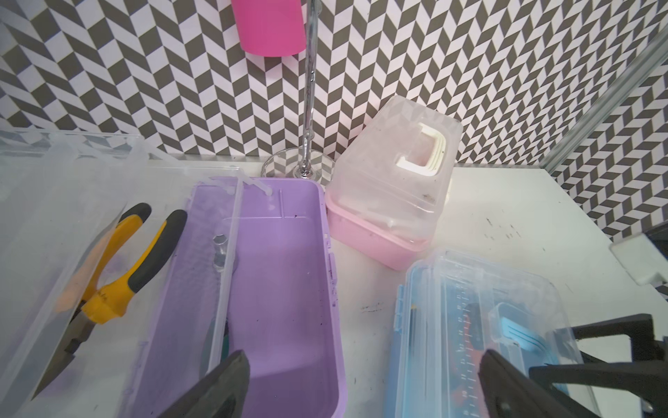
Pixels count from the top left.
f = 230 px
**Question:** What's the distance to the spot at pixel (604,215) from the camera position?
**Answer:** It's 58.9 centimetres away.

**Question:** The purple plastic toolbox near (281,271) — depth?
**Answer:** Roughly 32.7 centimetres from the viewpoint.

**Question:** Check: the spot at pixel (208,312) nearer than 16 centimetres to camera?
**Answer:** no

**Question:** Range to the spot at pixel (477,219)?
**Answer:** 49.0 centimetres, roughly.

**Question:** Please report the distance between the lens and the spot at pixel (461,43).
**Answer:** I'd estimate 39.9 centimetres.

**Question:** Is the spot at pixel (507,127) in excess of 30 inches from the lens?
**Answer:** no

